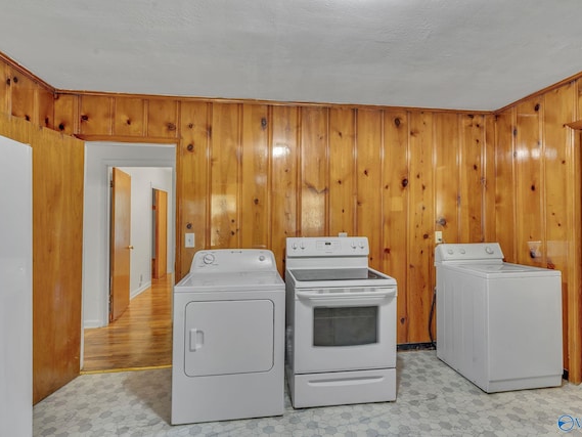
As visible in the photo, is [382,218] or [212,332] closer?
[212,332]

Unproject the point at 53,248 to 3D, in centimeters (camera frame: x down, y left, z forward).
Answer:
(21, 167, 223)

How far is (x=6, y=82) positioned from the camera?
212cm

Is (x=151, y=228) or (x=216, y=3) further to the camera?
(x=151, y=228)

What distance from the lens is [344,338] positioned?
2115 mm

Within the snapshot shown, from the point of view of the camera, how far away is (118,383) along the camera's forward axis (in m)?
2.42

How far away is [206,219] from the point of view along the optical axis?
276 cm

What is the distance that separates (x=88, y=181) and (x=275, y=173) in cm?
230

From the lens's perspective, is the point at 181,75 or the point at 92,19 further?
the point at 181,75

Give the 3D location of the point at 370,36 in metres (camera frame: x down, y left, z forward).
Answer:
(-1.04, -0.46, 1.81)

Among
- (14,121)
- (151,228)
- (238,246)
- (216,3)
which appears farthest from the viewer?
(151,228)

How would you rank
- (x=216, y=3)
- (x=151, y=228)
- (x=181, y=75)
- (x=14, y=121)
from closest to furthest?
(x=216, y=3)
(x=14, y=121)
(x=181, y=75)
(x=151, y=228)

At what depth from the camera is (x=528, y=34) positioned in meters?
1.77

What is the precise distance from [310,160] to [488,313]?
1.83 metres

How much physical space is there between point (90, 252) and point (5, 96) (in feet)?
6.32

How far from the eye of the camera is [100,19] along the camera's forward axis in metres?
1.67

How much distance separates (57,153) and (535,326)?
12.0 feet

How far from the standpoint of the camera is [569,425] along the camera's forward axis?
6.19ft

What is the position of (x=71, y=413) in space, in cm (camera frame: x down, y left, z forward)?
(125, 141, 203)

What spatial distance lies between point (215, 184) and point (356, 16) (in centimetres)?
169

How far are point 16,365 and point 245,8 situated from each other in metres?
1.90

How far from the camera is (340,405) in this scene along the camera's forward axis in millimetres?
2108

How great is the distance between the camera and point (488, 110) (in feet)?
9.89
